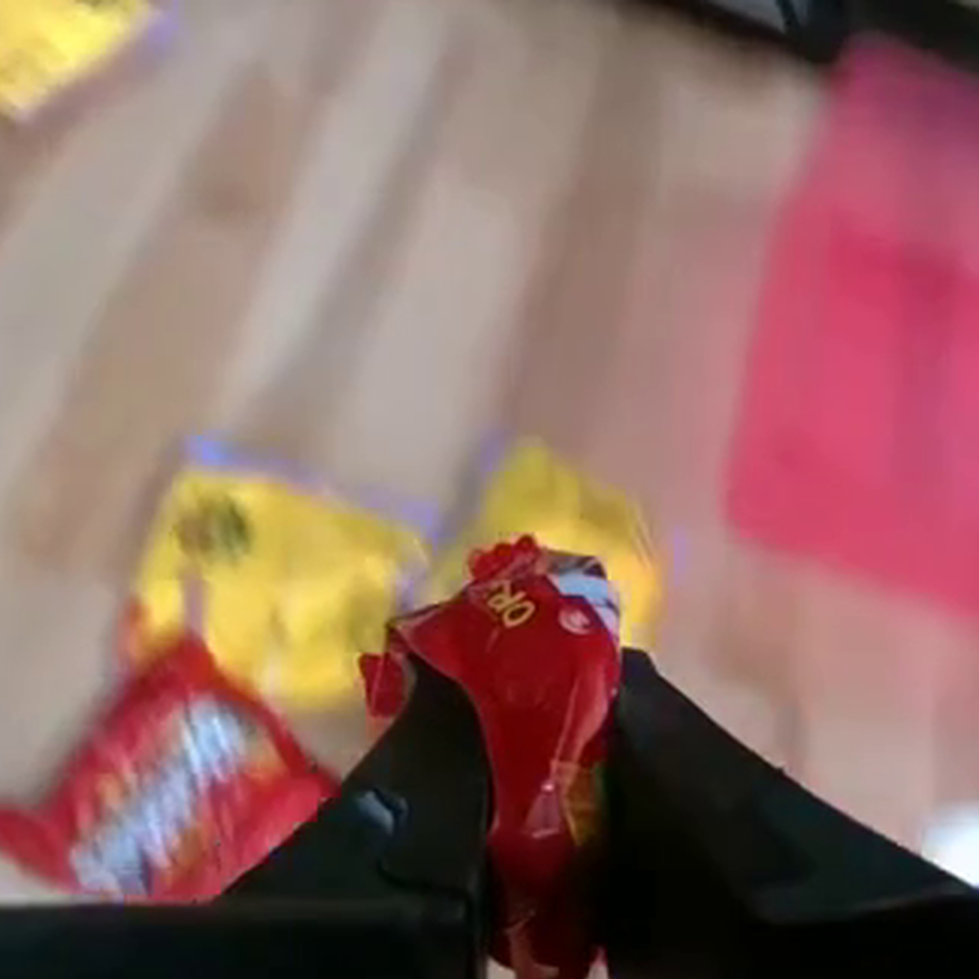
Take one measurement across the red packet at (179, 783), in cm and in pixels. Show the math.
Actual span ≈ 6.8 cm
Edge pixels: (67, 886), (263, 707)
Apparent span = √((263 - 67)² + (886 - 707)²) = 265 px
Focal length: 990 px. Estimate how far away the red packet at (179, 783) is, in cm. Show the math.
Depth = focal length × actual span / apparent span = 990 × 6.8 / 265 = 25.4 cm
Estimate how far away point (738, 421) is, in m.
0.359
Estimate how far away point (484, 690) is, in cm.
9.0
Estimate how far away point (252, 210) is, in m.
0.356
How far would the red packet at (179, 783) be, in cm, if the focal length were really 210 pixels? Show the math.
Depth = focal length × actual span / apparent span = 210 × 6.8 / 265 = 5.4 cm
